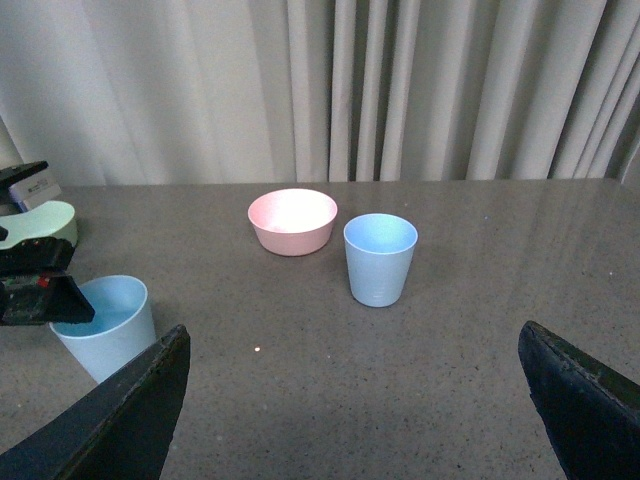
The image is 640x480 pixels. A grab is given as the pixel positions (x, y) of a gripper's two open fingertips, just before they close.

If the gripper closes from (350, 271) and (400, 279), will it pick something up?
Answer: No

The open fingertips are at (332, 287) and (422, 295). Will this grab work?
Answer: No

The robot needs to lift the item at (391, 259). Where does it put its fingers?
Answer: [[332, 264], [419, 277]]

